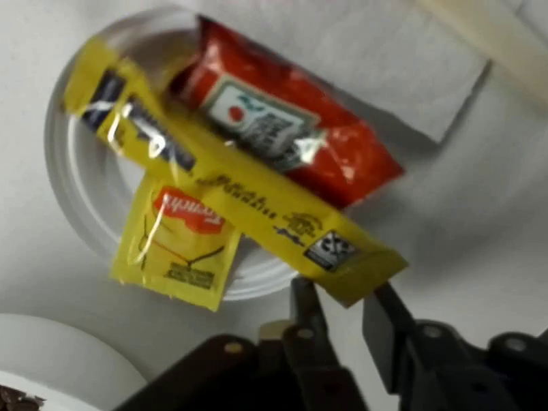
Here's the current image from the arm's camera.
With the camera looking straight north, which compass direction, west or east, leads from the red ketchup packet at (253, 94) toward the long yellow mayonnaise packet at (159, 137)? Format: JSON Answer: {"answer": "west"}
If this image were shown on a transparent display and viewed from its back, is the red ketchup packet at (253, 94) to the left or right of the long yellow mayonnaise packet at (159, 137)? Format: JSON Answer: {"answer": "left"}
